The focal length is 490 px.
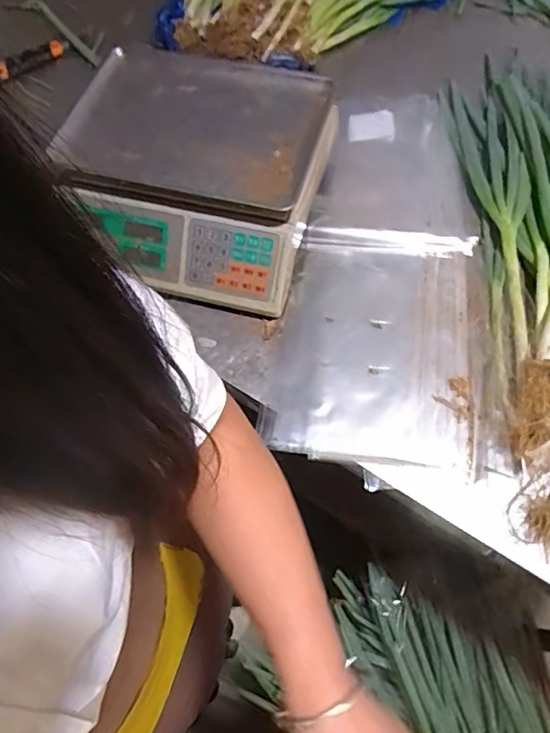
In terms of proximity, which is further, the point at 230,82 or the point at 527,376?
the point at 230,82

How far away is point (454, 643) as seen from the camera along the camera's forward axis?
2.850 feet

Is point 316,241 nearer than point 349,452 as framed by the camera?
No

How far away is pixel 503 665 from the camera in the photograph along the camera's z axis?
0.849 meters

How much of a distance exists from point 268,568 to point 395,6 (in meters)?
1.068

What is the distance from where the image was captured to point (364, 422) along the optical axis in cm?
60.2

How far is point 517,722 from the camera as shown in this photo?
844mm

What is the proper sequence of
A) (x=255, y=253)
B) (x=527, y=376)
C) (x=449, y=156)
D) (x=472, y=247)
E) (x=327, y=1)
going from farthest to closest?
(x=327, y=1) → (x=449, y=156) → (x=472, y=247) → (x=255, y=253) → (x=527, y=376)

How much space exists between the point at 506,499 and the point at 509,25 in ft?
3.037

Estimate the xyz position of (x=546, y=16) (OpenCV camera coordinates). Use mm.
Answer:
(509, -658, 929)

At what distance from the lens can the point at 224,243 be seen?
0.633 meters

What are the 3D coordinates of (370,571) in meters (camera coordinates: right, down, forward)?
(0.170, 0.366, 0.882)

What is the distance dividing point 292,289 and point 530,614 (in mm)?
738

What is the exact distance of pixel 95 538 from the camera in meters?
0.250

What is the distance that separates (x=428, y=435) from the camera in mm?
592

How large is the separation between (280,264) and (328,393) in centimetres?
17.5

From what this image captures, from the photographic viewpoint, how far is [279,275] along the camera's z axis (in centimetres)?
63.1

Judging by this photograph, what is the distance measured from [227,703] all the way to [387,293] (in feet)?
3.807

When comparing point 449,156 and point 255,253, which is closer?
point 255,253

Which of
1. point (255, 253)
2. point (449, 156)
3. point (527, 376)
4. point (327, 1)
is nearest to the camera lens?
point (527, 376)

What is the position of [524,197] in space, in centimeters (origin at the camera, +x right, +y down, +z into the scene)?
(35.5, -24.1, 70.5)

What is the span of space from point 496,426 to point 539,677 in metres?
0.590

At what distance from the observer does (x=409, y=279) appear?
0.666 m
